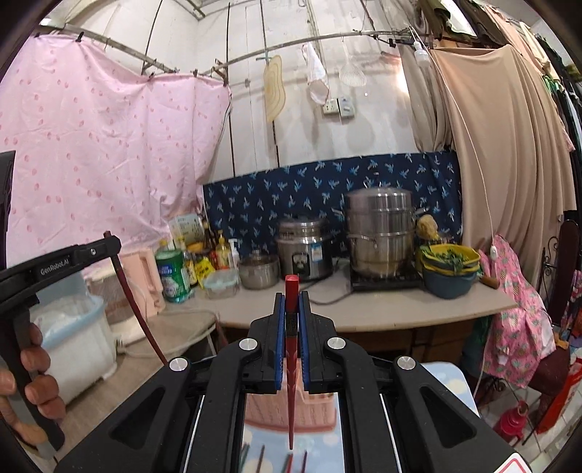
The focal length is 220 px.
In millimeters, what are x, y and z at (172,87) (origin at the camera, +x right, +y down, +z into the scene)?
(-637, -828, 850)

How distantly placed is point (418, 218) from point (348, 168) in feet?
1.38

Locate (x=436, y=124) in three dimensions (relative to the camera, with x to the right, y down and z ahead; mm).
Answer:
(752, -625, 880)

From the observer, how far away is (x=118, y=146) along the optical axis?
0.65 meters

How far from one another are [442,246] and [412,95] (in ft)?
2.77

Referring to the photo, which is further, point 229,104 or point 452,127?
point 229,104

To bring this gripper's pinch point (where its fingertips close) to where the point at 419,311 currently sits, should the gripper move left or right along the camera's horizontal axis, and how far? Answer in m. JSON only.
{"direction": "right", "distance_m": 0.398}

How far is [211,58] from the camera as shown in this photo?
1.07m

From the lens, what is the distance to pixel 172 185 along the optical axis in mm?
1017

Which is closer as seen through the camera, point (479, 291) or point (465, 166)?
point (479, 291)

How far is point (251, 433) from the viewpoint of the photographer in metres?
0.31

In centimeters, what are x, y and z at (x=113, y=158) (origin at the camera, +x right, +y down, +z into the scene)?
(-70.6, -33.7, 62.9)

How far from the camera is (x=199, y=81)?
0.96 metres

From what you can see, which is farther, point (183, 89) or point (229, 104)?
point (229, 104)

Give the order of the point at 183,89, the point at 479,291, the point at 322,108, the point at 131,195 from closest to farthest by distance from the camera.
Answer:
the point at 479,291 → the point at 131,195 → the point at 183,89 → the point at 322,108

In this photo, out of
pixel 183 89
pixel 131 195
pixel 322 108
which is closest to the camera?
pixel 131 195

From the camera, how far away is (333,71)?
1039 millimetres

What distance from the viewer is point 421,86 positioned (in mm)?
831

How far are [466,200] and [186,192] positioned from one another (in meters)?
1.45

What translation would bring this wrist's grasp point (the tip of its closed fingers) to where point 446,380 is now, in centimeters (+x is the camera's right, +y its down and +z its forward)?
(33.9, 26.6, 21.5)

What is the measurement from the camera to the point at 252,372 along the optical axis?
0.07 metres

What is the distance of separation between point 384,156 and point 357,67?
49.8 centimetres

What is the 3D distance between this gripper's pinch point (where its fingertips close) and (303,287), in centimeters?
80.6

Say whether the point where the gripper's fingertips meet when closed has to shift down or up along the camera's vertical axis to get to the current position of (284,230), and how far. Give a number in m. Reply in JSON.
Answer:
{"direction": "up", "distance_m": 0.093}

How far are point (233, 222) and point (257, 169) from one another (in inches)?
13.53

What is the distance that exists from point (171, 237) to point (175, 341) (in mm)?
704

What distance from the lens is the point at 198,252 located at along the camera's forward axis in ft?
3.49
